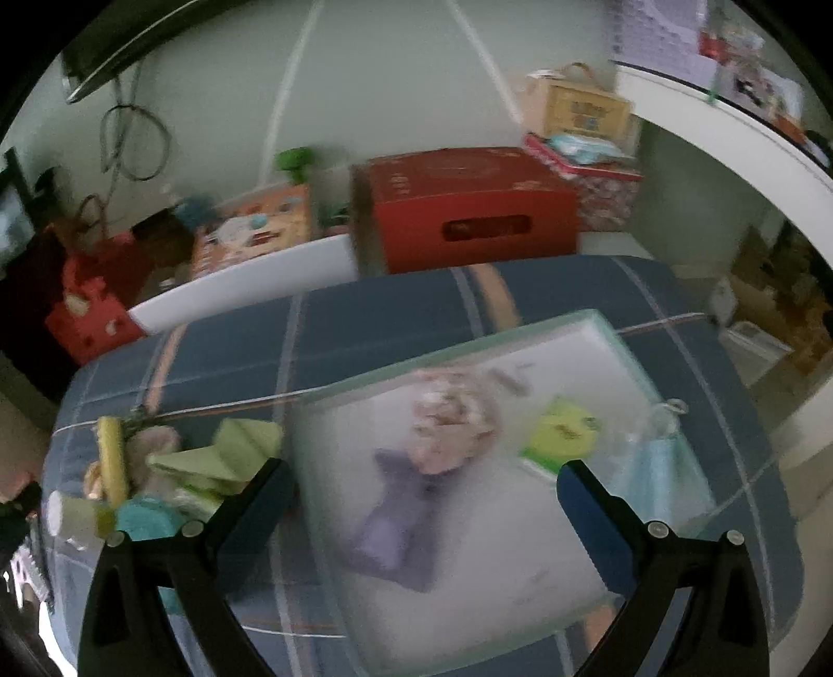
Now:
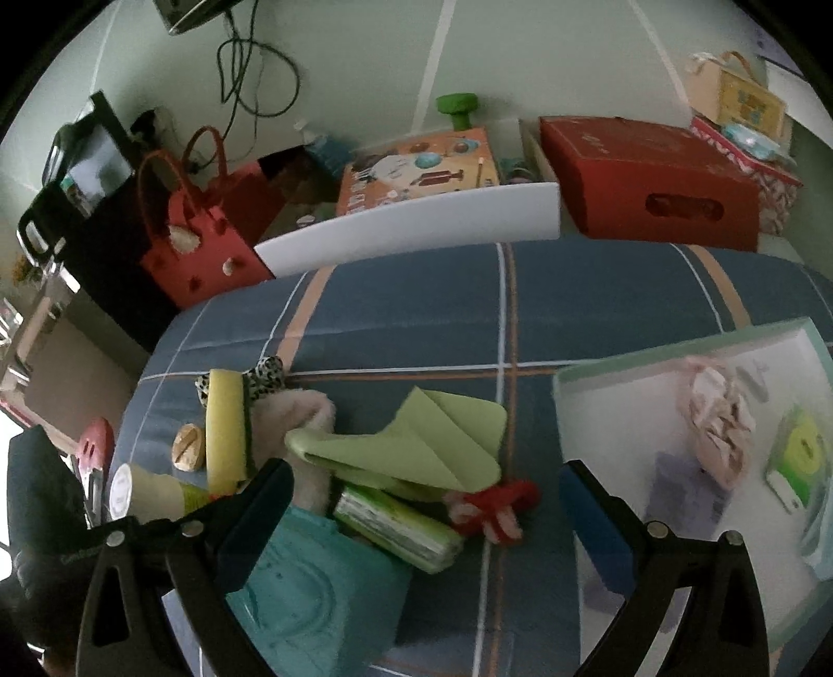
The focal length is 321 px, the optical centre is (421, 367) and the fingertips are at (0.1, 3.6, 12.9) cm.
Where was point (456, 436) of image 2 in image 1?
[245, 448]
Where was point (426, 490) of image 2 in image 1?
[231, 487]
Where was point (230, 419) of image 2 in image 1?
[114, 453]
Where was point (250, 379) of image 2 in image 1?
[128, 422]
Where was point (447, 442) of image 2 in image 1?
[238, 453]
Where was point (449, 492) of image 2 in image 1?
[242, 486]
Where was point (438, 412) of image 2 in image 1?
[238, 433]
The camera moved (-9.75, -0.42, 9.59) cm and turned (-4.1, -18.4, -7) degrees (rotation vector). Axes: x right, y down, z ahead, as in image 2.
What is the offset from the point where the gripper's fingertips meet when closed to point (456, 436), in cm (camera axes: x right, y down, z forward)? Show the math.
Same point in image 1: (245, 448)
Lens distortion: too large to triangulate
Estimated depth ≈ 19.8 cm
Right of the camera = (x − centre x) × depth ÷ focal length = (456 − 421) × 19.8 ÷ 321 = 2.2 cm
Down from the camera = (y − centre y) × depth ÷ focal length = (436 − 367) × 19.8 ÷ 321 = 4.3 cm
From the fingertips = (right, down, depth) − fingertips = (2.2, 4.3, 19.8) − (0.1, 3.6, 12.9) = (2.1, 0.7, 6.9) cm
Is that point where the fingertips would close? no
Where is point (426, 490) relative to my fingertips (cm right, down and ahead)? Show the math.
Same point in image 1: (231, 487)
Lens distortion: too large to triangulate
Estimated depth ≈ 18.5 cm
Right of the camera ≈ 0.3 cm
Down from the camera ≈ 7.5 cm
From the fingertips = (right, down, depth) − fingertips = (0.3, 7.5, 18.5) − (0.1, 3.6, 12.9) = (0.2, 3.9, 5.6) cm
Is that point where the fingertips would close? no
